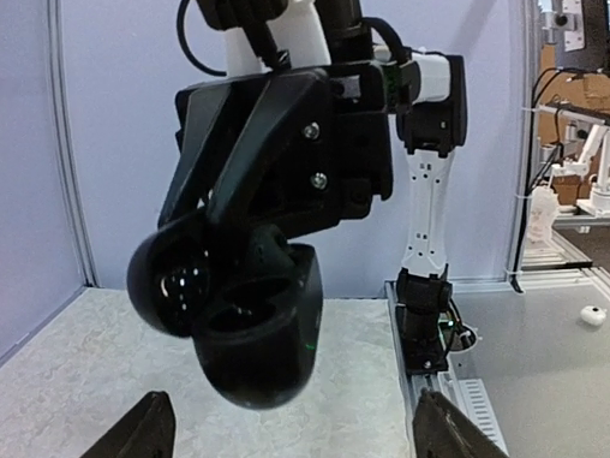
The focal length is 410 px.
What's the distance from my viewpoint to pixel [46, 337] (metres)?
Pixel [46, 337] sits about 0.692 metres away.
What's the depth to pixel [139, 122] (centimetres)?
Looks like 82.0 centimetres.
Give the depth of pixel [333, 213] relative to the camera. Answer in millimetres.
Roughly 176 millimetres from the viewpoint.
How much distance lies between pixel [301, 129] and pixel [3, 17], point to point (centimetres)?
I'd say 84.6 centimetres.
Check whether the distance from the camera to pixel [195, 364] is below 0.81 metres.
yes
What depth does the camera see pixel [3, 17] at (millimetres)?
Approximately 590 millimetres.
